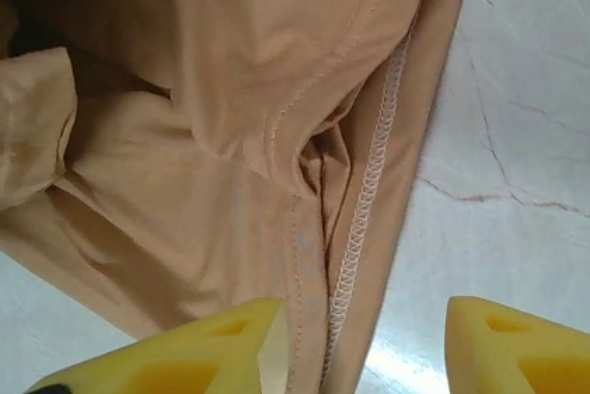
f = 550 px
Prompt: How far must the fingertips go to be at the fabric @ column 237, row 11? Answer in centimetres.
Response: 13.6 cm

